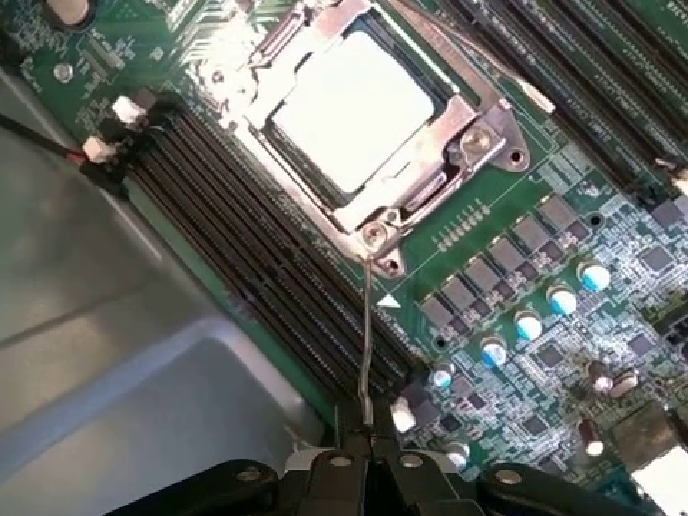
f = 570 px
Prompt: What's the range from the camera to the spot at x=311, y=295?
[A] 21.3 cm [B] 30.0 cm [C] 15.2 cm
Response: A

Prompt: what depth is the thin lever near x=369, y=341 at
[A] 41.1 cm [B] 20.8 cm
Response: B

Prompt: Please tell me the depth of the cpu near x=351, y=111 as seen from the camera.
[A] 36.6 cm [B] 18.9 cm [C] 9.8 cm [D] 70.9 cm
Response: B

